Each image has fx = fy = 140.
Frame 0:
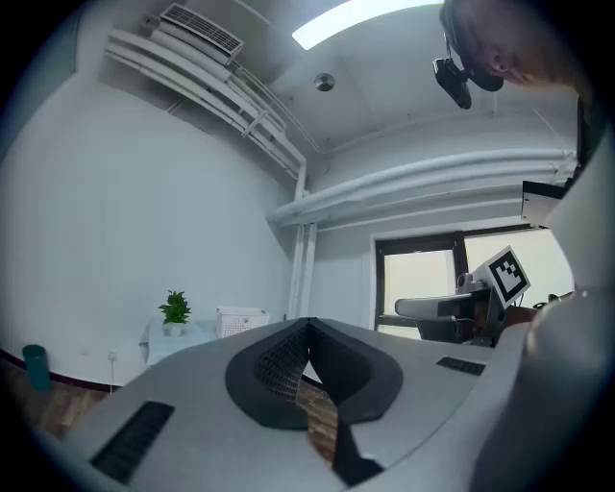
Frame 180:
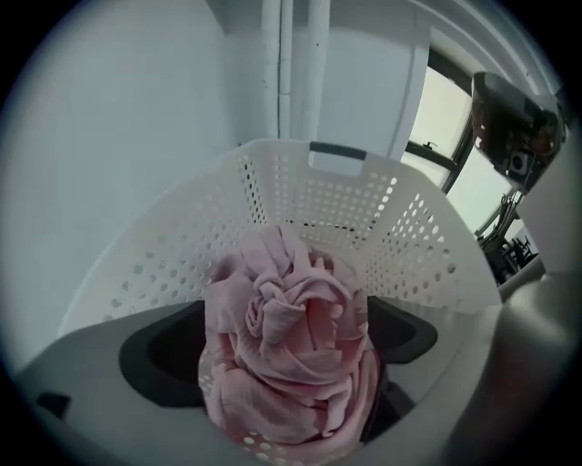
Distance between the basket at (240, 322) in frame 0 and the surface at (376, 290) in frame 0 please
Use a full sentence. The straight-line distance between the basket at (240, 322) in frame 0 and the surface at (376, 290) in frame 0 is 1.32 m.
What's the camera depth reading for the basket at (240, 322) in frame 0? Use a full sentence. The distance between the camera and the basket at (240, 322) in frame 0 comes out to 0.83 m.
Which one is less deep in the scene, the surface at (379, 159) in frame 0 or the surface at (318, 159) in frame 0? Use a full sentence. Between the surface at (379, 159) in frame 0 and the surface at (318, 159) in frame 0, the lens is nearest to the surface at (379, 159) in frame 0.
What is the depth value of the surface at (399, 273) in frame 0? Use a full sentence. The estimated depth of the surface at (399, 273) in frame 0 from the camera is 1.47 m.
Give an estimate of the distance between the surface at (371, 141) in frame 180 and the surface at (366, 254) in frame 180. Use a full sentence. The surface at (371, 141) in frame 180 and the surface at (366, 254) in frame 180 are 0.85 m apart.
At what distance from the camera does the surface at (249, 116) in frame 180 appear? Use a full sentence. The surface at (249, 116) in frame 180 lies at roughly 0.66 m from the camera.
